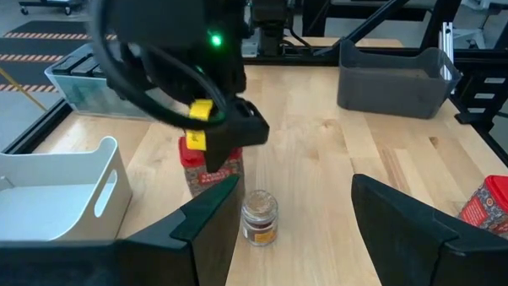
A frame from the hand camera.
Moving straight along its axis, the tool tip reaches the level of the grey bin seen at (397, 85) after 0.367 m.
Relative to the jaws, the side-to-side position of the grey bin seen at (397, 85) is 0.201 m right.
